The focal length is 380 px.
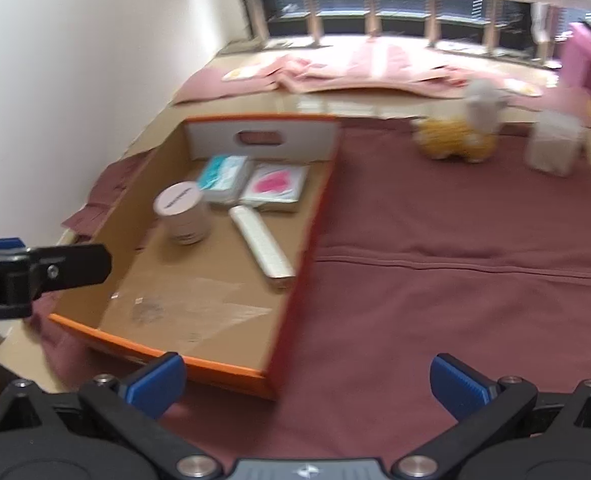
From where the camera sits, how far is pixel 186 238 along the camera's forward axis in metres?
0.42

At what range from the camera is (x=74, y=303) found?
13.15 inches

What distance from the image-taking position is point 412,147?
493mm

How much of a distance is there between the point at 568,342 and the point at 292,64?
664 millimetres

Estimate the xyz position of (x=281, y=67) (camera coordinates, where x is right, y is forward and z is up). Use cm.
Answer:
(-3.1, 69.5, 34.4)

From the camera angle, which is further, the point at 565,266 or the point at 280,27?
the point at 280,27

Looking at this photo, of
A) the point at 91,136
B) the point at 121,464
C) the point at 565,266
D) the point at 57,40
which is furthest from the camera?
the point at 91,136

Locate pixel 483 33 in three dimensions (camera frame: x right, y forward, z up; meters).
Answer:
(0.441, 0.725, 0.506)

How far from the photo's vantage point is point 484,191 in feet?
1.40

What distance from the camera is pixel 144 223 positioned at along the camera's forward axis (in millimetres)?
447

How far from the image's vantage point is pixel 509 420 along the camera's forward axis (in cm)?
6.4

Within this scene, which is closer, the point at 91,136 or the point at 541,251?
the point at 541,251

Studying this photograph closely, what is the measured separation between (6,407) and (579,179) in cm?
60.1

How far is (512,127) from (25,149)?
0.70 m

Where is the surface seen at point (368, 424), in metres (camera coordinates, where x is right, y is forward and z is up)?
(0.059, 0.277, -0.149)

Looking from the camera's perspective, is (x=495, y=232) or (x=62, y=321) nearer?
(x=62, y=321)

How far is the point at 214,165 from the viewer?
48.5 centimetres

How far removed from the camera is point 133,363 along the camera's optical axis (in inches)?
13.32

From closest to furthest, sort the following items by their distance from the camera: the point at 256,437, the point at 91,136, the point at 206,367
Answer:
the point at 206,367, the point at 256,437, the point at 91,136

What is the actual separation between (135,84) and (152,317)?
1.559 feet

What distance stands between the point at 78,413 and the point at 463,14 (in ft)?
3.25

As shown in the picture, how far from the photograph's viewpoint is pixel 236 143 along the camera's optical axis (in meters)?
0.51

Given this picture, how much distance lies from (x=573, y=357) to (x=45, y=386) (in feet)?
1.84
